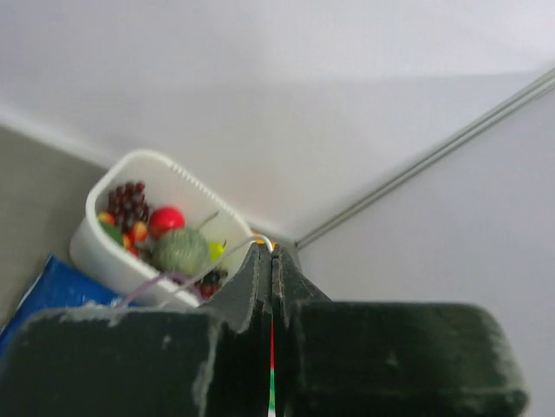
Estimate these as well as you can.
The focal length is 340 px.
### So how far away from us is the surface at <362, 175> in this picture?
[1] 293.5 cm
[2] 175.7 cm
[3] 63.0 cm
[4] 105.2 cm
4

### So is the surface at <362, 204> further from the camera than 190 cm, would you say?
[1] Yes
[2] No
2

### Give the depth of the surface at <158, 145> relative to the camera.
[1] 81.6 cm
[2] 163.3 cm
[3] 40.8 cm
1

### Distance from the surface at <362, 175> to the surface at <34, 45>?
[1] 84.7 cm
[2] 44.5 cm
1

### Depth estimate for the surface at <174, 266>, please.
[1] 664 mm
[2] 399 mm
1

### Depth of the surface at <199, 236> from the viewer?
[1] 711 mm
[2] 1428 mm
1

